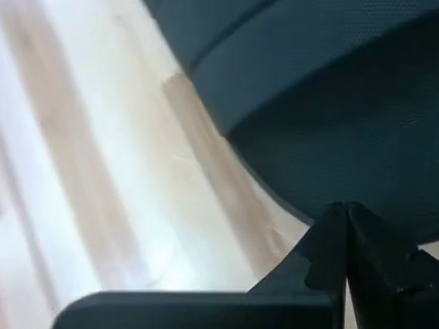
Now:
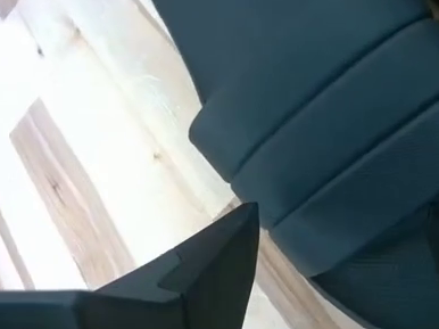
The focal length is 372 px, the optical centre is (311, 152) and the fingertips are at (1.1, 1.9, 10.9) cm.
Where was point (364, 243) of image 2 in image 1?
[270, 98]
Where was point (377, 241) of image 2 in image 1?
[288, 106]
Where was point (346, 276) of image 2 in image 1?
[262, 144]
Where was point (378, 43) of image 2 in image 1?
out of view
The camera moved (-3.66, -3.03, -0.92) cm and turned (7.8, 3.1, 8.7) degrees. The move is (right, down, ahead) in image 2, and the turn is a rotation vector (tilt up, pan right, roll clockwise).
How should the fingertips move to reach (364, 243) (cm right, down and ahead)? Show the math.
Same point in image 1: (270, 98)
Lens distortion: small
Without the rotation = (270, 98) rotated by (-7.8, -3.1, -8.7) degrees = (246, 157)
Shift in x = 246 − 364 = -118 px
Pixels from centre = 246 − 311 = -65 px
Depth = (focal length × move right − pixels from centre × move ahead) ÷ shift = (372 × (-3.66) − (-65) × (-0.92)) ÷ (-118) = (-1361.52 − 59.8) ÷ (-118) = -1421.32 ÷ (-118) = 12.0 cm
Right of the camera = (x − centre x) × depth ÷ focal length = (364 − 311) × 12.0 ÷ 372 = 1.7 cm
Down from the camera = (y − centre y) × depth ÷ focal length = (243 − 152) × 12.0 ÷ 372 = 2.9 cm
Offset = (right, down, depth) − fingertips = (1.7, 2.9, 12.0) − (1.1, 1.9, 10.9) = (0.6, 1.0, 1.1) cm
Would the fingertips close on that exact spot? maybe
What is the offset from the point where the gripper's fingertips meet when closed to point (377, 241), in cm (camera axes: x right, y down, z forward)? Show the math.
Same point in image 1: (288, 106)
Lens distortion: small
Without the rotation = (288, 106) rotated by (-7.8, -3.1, -8.7) degrees = (265, 162)
Shift in x = 265 − 377 = -112 px
Pixels from centre = 265 − 311 = -46 px
Depth = (focal length × move right − pixels from centre × move ahead) ÷ shift = (372 × (-3.66) − (-46) × (-0.92)) ÷ (-112) = (-1361.52 − 42.32) ÷ (-112) = -1403.84 ÷ (-112) = 12.5 cm
Right of the camera = (x − centre x) × depth ÷ focal length = (377 − 311) × 12.5 ÷ 372 = 2.2 cm
Down from the camera = (y − centre y) × depth ÷ focal length = (241 − 152) × 12.5 ÷ 372 = 3.0 cm
Offset = (right, down, depth) − fingertips = (2.2, 3.0, 12.5) − (1.1, 1.9, 10.9) = (1.1, 1.1, 1.6) cm
Would the fingertips close on that exact spot? maybe
